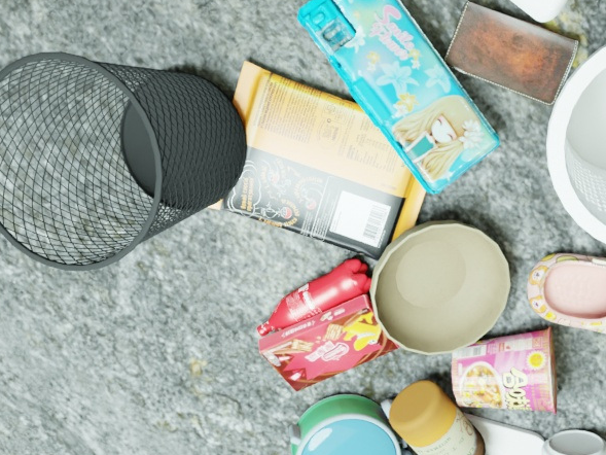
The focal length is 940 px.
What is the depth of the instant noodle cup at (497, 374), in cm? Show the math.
Opposite edges: (451, 369), (554, 369)
Physical size ≈ 11.5 cm
Size in the image = 554 - 451 = 103 px
Distance = focal length * physical size / size in the image = 940 * 11.5 / 103 = 105.0 cm
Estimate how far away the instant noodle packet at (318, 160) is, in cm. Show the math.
Opposite edges: (246, 136), (425, 193)
Physical size ≈ 19.9 cm
Size in the image = sqrt((425 - 246)^2 + (193 - 136)^2) = 188 px
Distance = focal length * physical size / size in the image = 940 * 19.9 / 188 = 99.5 cm
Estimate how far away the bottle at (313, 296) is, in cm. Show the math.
Opposite edges: (257, 327), (370, 279)
Physical size ≈ 13.6 cm
Size in the image = sqrt((370 - 257)^2 + (327 - 279)^2) = 123 px
Distance = focal length * physical size / size in the image = 940 * 13.6 / 123 = 103.9 cm
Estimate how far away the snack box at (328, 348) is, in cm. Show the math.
Opposite edges: (272, 366), (377, 322)
Physical size ≈ 12.7 cm
Size in the image = sqrt((377 - 272)^2 + (366 - 322)^2) = 114 px
Distance = focal length * physical size / size in the image = 940 * 12.7 / 114 = 104.7 cm
